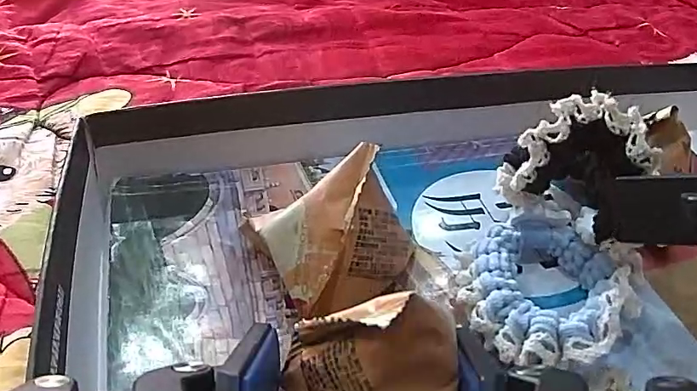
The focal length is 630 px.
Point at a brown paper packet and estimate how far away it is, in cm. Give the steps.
Pixel: (336, 243)
Edge pixels: (281, 276), (390, 205)
Size in the image = √((390 - 281)² + (276 - 205)²) = 130 px
Actual size ≈ 3.8 cm
Depth = focal length × actual size / size in the image = 630 × 3.8 / 130 = 18.4 cm
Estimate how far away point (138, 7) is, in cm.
41.7
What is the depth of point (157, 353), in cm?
17.1
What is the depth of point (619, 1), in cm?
49.3
